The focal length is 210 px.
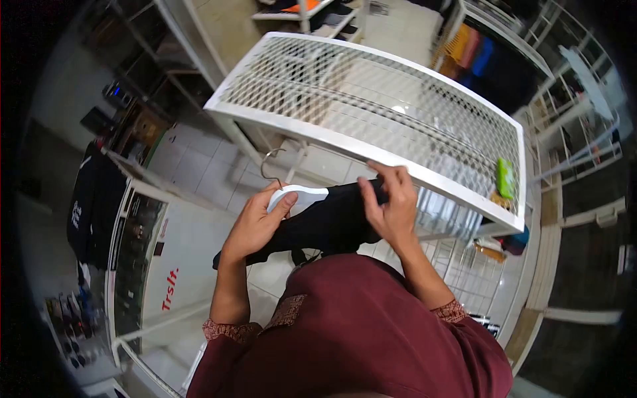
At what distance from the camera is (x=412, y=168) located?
41.2cm

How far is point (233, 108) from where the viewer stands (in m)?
0.466

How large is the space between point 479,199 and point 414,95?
43.44 inches

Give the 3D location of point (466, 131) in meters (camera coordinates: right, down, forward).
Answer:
(0.374, -0.183, 0.447)

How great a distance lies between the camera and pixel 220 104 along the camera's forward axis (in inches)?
18.54

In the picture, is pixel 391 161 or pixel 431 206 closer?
pixel 391 161

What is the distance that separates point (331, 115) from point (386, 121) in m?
0.132

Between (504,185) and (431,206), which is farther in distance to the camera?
(431,206)

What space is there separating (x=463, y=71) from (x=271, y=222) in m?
1.737

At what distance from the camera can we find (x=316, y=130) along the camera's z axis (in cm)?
44.3

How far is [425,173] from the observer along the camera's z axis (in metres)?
0.410

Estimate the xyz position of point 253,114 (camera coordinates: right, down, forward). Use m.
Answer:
(-0.193, -0.209, 0.458)

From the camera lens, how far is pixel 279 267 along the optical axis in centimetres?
138.2

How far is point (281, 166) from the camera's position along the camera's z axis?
1488 millimetres

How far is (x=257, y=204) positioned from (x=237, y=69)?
500 millimetres

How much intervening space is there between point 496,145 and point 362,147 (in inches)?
16.55

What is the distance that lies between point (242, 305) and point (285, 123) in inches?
15.91

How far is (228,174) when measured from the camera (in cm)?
158.3

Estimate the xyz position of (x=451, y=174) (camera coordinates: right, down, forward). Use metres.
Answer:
(0.282, -0.054, 0.416)

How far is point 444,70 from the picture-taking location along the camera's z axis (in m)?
1.281
